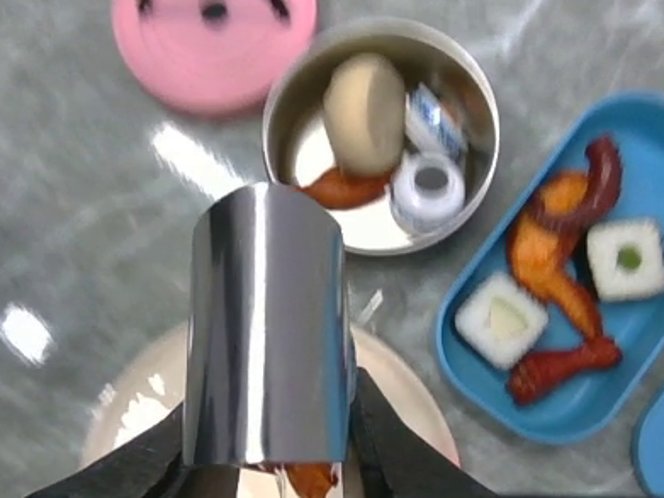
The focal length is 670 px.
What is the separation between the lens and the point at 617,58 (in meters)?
0.41

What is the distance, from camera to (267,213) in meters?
0.11

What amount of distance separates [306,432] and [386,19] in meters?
0.36

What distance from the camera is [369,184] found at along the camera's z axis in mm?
374

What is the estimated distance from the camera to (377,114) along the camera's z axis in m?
0.35

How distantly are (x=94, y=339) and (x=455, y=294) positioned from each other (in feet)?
0.69

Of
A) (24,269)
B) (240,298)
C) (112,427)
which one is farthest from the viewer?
(24,269)

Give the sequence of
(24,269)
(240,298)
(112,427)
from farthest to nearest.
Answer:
(24,269) > (112,427) > (240,298)

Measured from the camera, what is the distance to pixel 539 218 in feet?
1.19

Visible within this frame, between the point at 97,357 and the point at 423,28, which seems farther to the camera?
the point at 423,28

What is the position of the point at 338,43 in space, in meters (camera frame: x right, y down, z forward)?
(0.003, -0.104, 0.348)

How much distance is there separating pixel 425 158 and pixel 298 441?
0.935ft

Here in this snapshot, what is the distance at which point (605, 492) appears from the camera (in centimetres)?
36.3

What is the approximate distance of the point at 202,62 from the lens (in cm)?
39.8

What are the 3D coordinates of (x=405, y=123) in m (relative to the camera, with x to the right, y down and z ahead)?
(0.040, -0.068, 0.371)

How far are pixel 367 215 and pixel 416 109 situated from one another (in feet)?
0.21

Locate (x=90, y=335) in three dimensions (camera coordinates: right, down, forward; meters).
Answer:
(-0.142, 0.051, 0.386)

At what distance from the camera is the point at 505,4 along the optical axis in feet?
1.37

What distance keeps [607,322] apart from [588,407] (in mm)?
50

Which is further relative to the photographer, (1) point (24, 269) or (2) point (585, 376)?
(1) point (24, 269)

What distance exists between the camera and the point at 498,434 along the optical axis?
370 mm

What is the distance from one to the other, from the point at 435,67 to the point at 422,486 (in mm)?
306

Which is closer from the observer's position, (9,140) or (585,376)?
(585,376)
